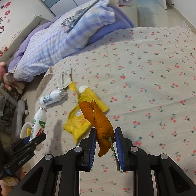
What distance is the spot at pixel (x=31, y=135) from the camera at in cm? Format: JSON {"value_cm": 20.4}
How far from the camera would you say the orange peel at (x=100, y=122) is in cm? Format: JSON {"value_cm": 11.3}
what's the real distance the spot at pixel (x=37, y=158) to the spot at pixel (x=189, y=121)
I need it in cm. Format: JSON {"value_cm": 47.9}
Roughly how far is the orange peel at (x=100, y=122) from the spot at pixel (x=82, y=47) in the actual scene in cm? Format: JSON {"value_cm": 36.9}
Distance from the spot at pixel (x=61, y=30) to the spot at pixel (x=57, y=84) in cm? Format: JSON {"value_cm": 29.8}
Checking: how far is the spot at pixel (x=57, y=84) from my camera right now in cm? Format: JSON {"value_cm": 35.6}
Give me the direct distance from the spot at pixel (x=181, y=77) to the spot at pixel (x=31, y=135). I need it in cm. Format: JSON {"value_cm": 40.1}
Camera-wise, the spot at pixel (x=61, y=30) or the spot at pixel (x=181, y=77), which is closer? Format: JSON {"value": "spot at pixel (x=181, y=77)"}
